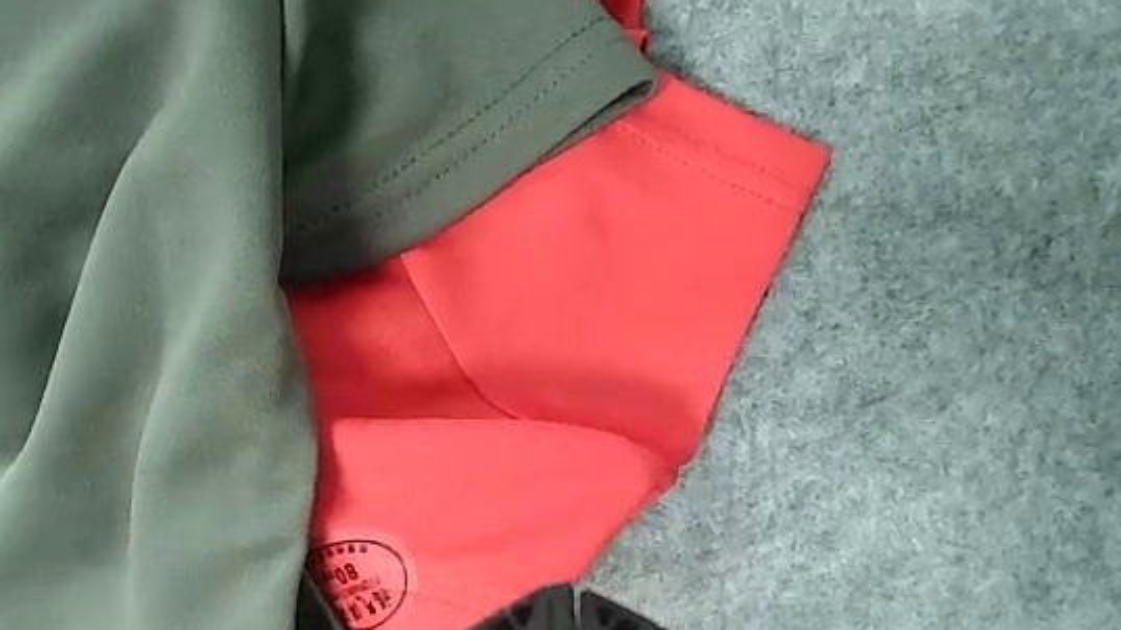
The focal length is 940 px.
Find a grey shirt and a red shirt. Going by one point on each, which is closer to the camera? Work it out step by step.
Grey shirt: at (157, 261), depth ≈ 20.1 cm
Red shirt: at (575, 347), depth ≈ 23.8 cm
Compare the depths: 20.1 < 23.8
Answer: grey shirt
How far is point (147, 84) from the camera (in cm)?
19.8
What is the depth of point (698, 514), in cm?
25.3
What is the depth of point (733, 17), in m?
0.239
